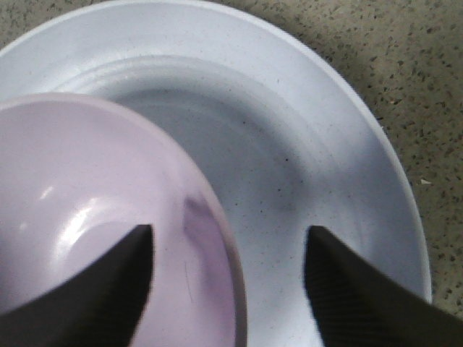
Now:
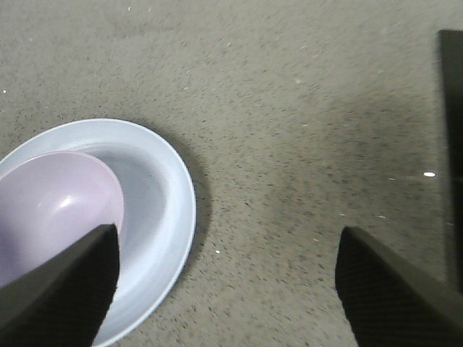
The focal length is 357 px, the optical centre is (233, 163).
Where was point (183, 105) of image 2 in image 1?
out of view
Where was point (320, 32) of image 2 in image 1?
out of view
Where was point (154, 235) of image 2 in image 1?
[291, 319]
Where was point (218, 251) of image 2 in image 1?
out of view
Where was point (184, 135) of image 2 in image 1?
[376, 66]
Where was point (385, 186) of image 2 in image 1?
out of view
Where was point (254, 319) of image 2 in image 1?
out of view
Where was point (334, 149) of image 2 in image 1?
out of view
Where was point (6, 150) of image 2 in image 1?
[8, 43]
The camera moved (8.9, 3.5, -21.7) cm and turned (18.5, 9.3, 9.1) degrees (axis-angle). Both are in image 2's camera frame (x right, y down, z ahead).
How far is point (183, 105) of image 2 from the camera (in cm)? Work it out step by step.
In image 1: out of view, so can't triangulate
Depth by eye ≈ 41.9 cm
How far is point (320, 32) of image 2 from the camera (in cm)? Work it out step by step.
In image 1: out of view, so can't triangulate
Depth by eye ≈ 45.4 cm
